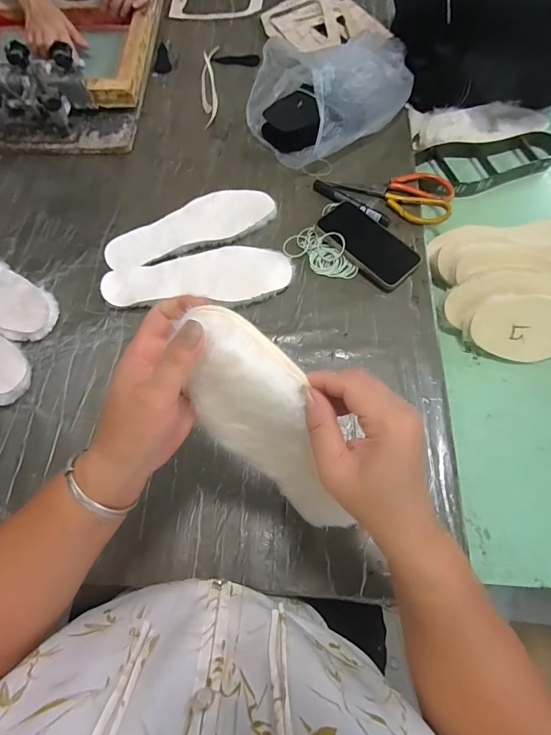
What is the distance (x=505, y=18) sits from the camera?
2.023 feet

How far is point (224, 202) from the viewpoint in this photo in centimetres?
61.3

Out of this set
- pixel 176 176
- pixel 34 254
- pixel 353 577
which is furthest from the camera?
pixel 176 176

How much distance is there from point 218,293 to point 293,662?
16.84 inches

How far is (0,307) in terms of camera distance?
0.541 metres

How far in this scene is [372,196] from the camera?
0.625 meters

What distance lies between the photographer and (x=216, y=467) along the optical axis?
465mm

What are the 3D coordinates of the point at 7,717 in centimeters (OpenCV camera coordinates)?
(-15.0, 19.5, 21.4)

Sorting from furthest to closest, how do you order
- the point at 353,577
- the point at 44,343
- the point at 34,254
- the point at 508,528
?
the point at 34,254, the point at 44,343, the point at 508,528, the point at 353,577

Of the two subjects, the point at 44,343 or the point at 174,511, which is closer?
the point at 174,511

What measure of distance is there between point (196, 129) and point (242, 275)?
0.359 meters

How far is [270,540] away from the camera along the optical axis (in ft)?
1.420

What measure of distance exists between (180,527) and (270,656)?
210mm

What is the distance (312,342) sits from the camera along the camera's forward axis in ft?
1.744

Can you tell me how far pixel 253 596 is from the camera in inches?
12.49

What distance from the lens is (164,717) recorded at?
219 mm

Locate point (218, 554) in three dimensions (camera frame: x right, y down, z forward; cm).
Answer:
(-6.4, 21.0, 42.9)

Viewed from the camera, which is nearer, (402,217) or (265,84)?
(402,217)

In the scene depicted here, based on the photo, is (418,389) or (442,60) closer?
(418,389)

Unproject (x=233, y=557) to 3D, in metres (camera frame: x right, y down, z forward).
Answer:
(-0.046, 0.211, 0.428)

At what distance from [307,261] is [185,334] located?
381 millimetres

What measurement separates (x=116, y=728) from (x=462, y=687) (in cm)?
22.1

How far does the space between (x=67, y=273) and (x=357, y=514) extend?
1.838 ft
